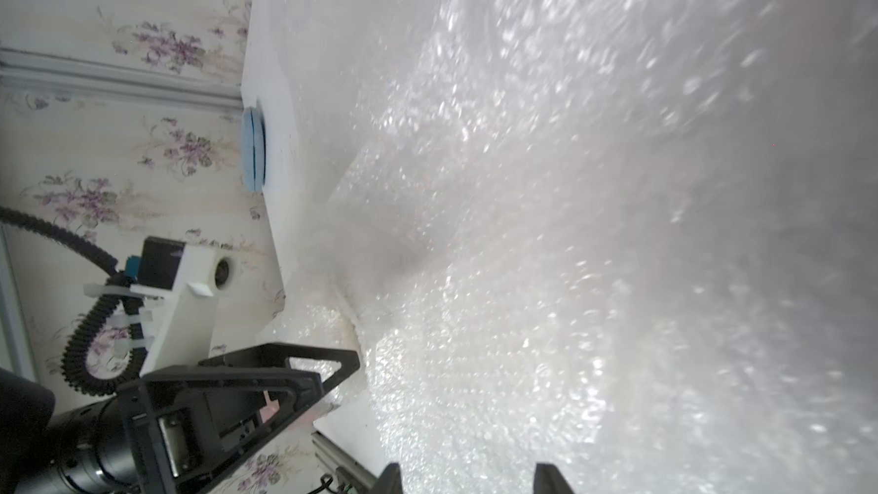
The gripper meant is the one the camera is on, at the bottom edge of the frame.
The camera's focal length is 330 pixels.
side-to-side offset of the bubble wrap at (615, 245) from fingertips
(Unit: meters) It's 0.064 meters right.
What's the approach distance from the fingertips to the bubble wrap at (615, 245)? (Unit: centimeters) 7.5 centimeters more.
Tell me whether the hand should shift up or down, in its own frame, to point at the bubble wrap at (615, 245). It's up in the gripper's frame.
